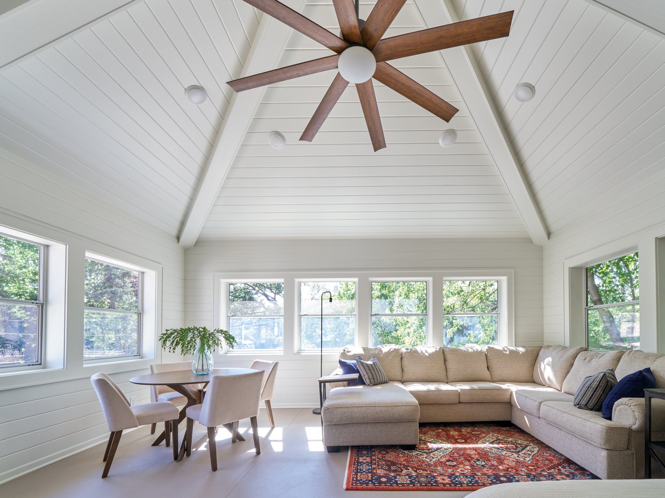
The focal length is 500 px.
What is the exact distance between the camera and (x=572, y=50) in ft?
12.3

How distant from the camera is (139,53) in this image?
3863 millimetres

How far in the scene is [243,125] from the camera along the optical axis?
5.19 meters

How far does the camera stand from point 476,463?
13.3 ft

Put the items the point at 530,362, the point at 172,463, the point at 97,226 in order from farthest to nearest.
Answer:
1. the point at 530,362
2. the point at 97,226
3. the point at 172,463

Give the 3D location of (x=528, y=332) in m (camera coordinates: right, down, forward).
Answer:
(2.72, 1.17, 6.80)

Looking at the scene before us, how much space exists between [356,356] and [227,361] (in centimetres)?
190

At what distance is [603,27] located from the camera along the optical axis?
11.2 ft

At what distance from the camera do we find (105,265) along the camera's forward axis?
215 inches

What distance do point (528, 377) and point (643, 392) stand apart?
2567mm

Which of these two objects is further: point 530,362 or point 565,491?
point 530,362

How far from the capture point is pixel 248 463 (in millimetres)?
4166

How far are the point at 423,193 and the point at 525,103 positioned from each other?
180cm

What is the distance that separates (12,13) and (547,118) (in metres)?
4.18

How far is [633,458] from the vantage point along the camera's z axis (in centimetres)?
338

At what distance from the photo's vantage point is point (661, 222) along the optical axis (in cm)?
420

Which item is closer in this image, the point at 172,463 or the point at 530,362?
the point at 172,463

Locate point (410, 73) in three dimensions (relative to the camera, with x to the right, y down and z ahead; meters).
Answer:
(0.76, -1.70, 4.78)

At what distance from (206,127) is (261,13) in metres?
1.31

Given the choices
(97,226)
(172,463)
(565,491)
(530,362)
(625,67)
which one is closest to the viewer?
(565,491)

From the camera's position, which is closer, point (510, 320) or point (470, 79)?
point (470, 79)

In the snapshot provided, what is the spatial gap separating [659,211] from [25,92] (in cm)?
510

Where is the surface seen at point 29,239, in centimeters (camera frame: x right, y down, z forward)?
(-256, -8, 428)
